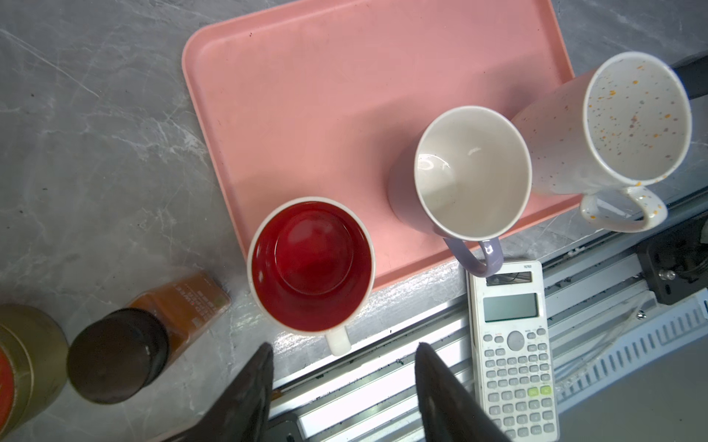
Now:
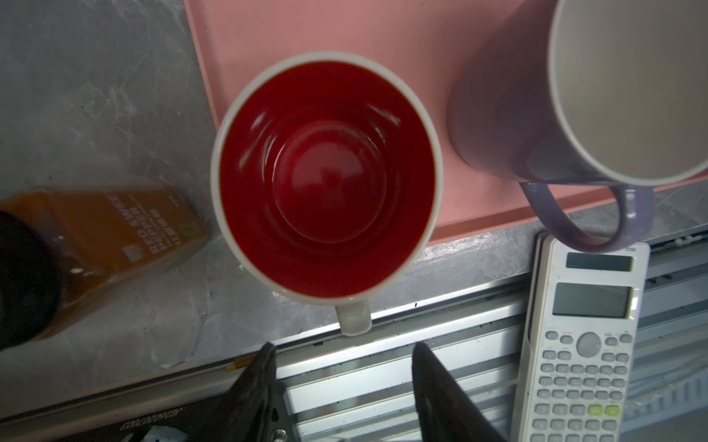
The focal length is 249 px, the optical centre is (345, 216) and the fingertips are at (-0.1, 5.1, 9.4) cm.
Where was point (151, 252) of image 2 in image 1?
[204, 320]
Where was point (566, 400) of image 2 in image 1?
[510, 387]
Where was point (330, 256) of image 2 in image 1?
[320, 304]
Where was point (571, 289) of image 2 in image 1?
[494, 301]
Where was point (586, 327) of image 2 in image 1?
[511, 327]
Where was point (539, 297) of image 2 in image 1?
[474, 311]
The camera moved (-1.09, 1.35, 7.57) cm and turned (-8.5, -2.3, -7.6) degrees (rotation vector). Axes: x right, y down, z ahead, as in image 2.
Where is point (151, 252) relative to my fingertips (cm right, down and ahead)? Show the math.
Same point in image 1: (204, 320)
Lens distortion: small
Without the rotation = (204, 320) rotated by (8.5, 2.3, 7.6) degrees = (213, 260)
Shift in x = 213 - 151 = 62 px
Pixels from centre = 213 - 345 = -132 px
Depth = (focal length × move right - pixels from centre × move ahead) / shift = (249 × (-1.09) - (-132) × 7.57) / 62 = (-271.41 - (-999.24)) / 62 = 727.83 / 62 = 11.7 cm
Right of the camera = (x - centre x) × depth / focal length = (151 - 345) × 11.7 / 249 = -9.1 cm
Down from the camera = (y - centre y) × depth / focal length = (252 - 216) × 11.7 / 249 = 1.7 cm
Offset = (right, down, depth) - fingertips = (-9.1, 1.7, 11.7) - (-0.1, 5.1, 9.4) = (-9.0, -3.4, 2.3) cm
Between the fingers? no
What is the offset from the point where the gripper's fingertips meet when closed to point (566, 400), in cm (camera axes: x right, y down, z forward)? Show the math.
Same point in image 1: (510, 387)
Lens distortion: small
Without the rotation = (510, 387) rotated by (8.5, 2.3, 7.6) degrees = (489, 360)
Shift in x = 489 - 566 = -77 px
Pixels from centre = 489 - 345 = 144 px
Depth = (focal length × move right - pixels from centre × move ahead) / shift = (249 × (-1.09) - 144 × 7.57) / (-77) = (-271.41 - 1090.08) / (-77) = -1361.49 / (-77) = 17.7 cm
Right of the camera ≈ 15.8 cm
Down from the camera ≈ 12.2 cm
Offset = (right, down, depth) - fingertips = (15.8, 12.2, 17.7) - (-0.1, 5.1, 9.4) = (15.9, 7.1, 8.3) cm
Between the fingers? no
